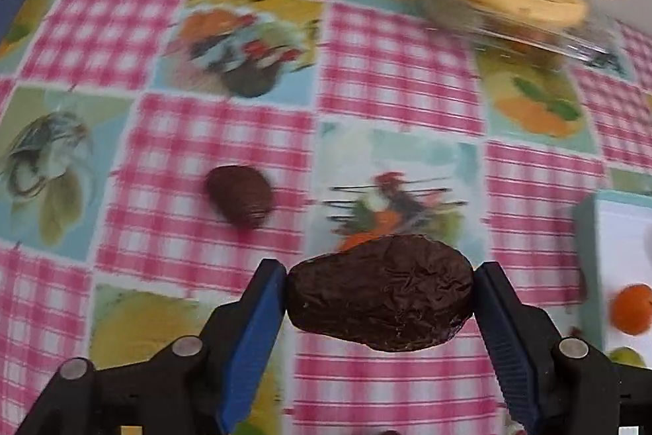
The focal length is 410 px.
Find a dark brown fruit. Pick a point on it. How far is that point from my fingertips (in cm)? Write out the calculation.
Where the fingertips would meet: pixel (374, 265), depth ≈ 13.1 cm
Dark brown fruit: pixel (395, 293), depth ≈ 10.6 cm
Forward = object depth − fingertip depth = 10.6 − 13.1 = -2.5 cm
Right of the fingertips ≈ 0.6 cm
Down from the fingertips ≈ 0.1 cm
Distance = √(forward² + right² + down²) = √((-2.5)² + 0.6² + 0.1²) = 2.6 cm
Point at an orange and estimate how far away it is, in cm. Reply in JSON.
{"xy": [634, 308], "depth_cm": 23.4}
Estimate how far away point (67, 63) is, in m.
0.240
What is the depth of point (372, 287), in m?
0.107
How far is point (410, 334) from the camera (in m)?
0.106
